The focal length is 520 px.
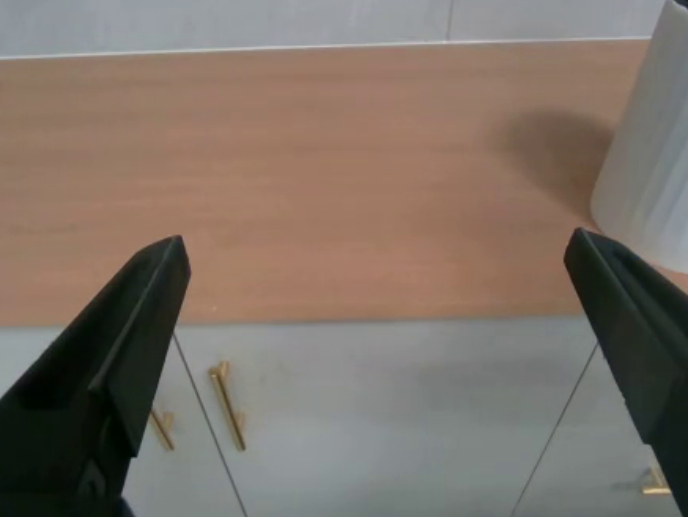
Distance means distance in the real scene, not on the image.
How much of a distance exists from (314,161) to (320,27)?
36.9 centimetres

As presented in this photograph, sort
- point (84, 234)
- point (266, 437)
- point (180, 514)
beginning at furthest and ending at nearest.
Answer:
point (180, 514) > point (266, 437) > point (84, 234)

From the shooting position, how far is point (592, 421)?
0.591 meters

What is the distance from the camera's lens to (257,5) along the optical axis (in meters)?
0.809

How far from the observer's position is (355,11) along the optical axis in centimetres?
81.9

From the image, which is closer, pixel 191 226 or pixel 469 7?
pixel 191 226

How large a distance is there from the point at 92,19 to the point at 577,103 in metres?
0.749

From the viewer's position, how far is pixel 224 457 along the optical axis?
644 mm

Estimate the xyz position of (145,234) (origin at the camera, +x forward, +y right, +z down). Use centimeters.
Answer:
(48.4, -18.8, -2.3)

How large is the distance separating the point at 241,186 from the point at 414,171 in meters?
0.188

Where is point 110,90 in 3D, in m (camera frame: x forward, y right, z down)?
(0.721, -0.329, -0.236)

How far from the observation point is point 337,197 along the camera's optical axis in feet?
1.723

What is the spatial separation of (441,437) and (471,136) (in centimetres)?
36.4

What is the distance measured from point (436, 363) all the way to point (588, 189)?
0.244m

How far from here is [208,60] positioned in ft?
2.625

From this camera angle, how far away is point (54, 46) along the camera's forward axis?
2.778 feet

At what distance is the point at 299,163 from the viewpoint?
0.574m

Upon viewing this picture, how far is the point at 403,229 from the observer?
486 millimetres

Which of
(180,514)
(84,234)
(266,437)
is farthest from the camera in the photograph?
(180,514)

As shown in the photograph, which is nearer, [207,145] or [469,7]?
[207,145]

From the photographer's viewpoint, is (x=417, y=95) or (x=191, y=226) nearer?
(x=191, y=226)

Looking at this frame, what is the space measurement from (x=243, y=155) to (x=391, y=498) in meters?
0.549

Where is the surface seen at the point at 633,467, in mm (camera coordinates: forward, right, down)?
(699, 404, 291)
